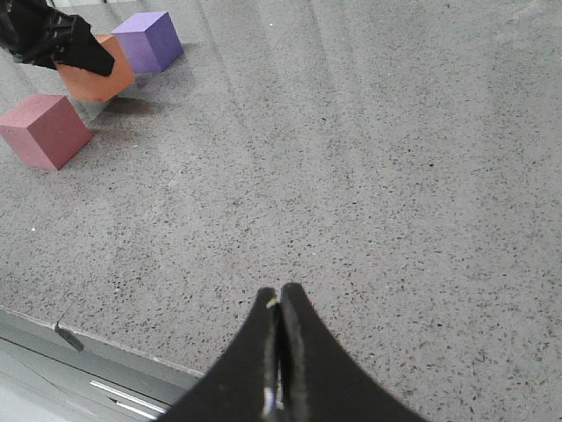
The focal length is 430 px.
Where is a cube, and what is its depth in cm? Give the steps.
Location: (44, 129)
Endpoints: (22, 101), (66, 161)
Size in pixels = √((66 - 22)² + (161 - 101)²) = 74 px
Physical size ≈ 8.2 cm
Depth = focal length × physical size / size in pixels = 430 × 8.2 / 74 = 47.6 cm
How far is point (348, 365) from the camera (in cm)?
7.6
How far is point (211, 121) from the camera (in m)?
0.486
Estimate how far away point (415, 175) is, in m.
0.355
